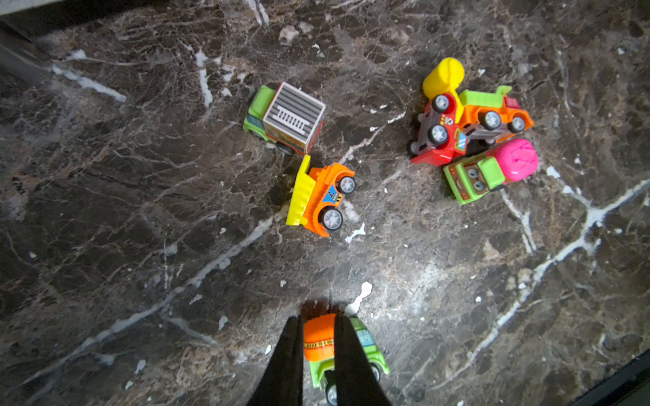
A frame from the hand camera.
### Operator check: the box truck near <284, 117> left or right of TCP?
Left.

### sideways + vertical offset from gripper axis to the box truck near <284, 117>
Left by 0.020 metres / up by 0.067 metres.

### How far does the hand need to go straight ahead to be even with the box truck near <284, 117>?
0.074 metres.

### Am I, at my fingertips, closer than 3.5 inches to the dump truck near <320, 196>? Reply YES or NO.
YES.

